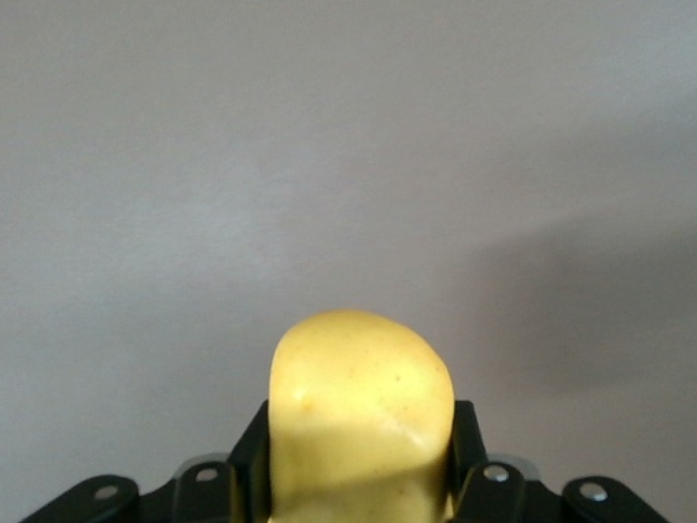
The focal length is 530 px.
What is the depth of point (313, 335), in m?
0.146
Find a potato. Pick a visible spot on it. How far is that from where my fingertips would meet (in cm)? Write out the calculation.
Where the fingertips would meet: pixel (367, 451), depth ≈ 16.4 cm
Potato: pixel (357, 430), depth ≈ 12.9 cm
Ahead = object depth − fingertip depth = 12.9 − 16.4 = -3.5 cm
Right of the fingertips ≈ 0.0 cm
Down from the fingertips ≈ -1.8 cm
Total distance = √(ahead² + right² + down²) = √((-3.5)² + 0.0² + (-1.8)²) = 3.9 cm
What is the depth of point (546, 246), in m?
0.297
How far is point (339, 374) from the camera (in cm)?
13.5
